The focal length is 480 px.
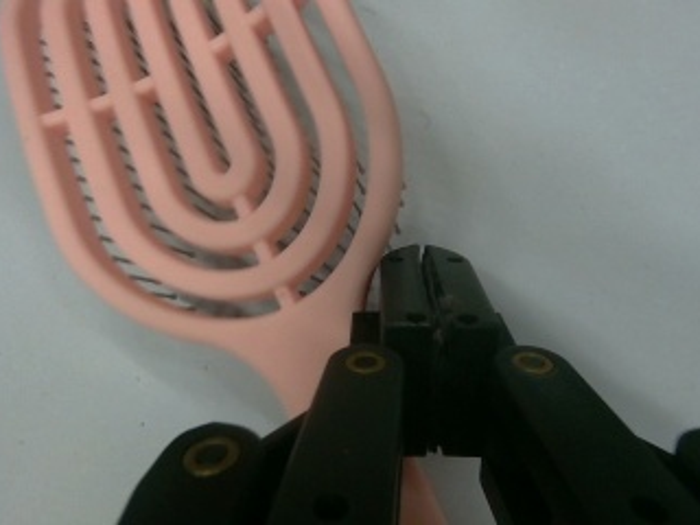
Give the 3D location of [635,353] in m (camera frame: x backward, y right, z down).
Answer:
(-0.119, 0.074, 0.024)

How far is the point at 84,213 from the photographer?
9.1 centimetres

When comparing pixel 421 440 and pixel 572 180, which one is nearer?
pixel 421 440

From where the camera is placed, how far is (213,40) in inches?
3.51

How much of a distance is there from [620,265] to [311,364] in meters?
0.091

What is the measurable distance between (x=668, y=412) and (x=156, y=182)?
129 mm

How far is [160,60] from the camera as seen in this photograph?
0.293ft

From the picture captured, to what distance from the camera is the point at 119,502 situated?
10.7 cm

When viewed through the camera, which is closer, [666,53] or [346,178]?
[346,178]

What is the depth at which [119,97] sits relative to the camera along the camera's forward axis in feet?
0.295

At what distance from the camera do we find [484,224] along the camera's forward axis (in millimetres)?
128

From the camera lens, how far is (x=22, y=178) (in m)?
0.127

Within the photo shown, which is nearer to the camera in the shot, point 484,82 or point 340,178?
point 340,178

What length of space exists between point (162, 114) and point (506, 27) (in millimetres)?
111

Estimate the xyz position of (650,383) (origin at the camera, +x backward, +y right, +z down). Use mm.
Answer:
(-117, 77, 31)

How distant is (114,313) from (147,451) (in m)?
0.033

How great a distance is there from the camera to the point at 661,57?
146 millimetres
